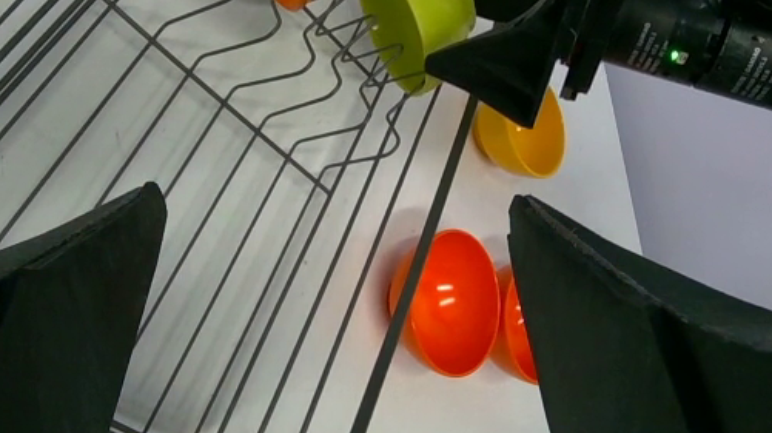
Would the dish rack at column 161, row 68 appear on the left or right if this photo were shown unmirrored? left
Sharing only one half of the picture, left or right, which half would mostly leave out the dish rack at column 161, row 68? right
